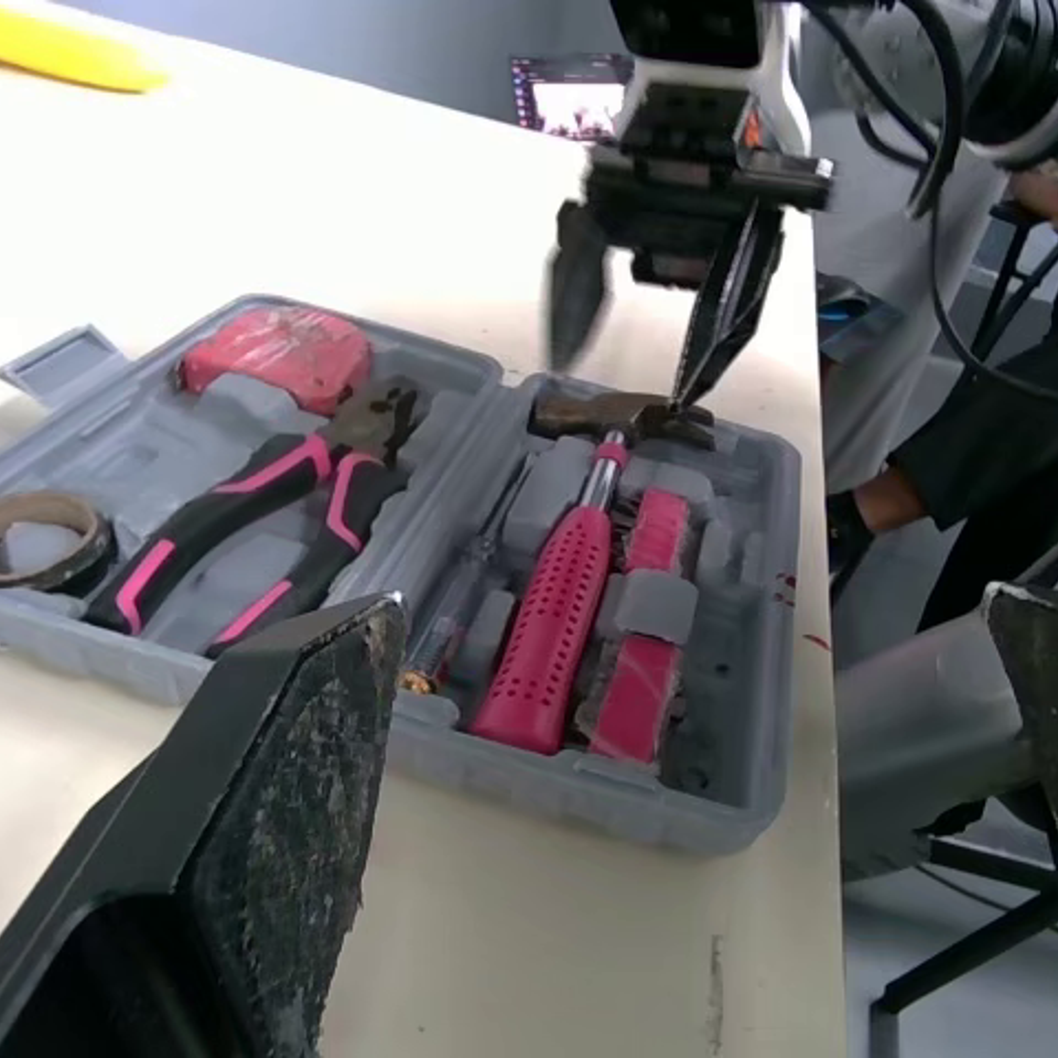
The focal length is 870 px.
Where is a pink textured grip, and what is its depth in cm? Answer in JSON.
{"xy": [554, 620], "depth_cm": 24.7}
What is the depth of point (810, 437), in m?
0.406
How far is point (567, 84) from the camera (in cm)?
98.8
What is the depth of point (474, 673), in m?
0.238
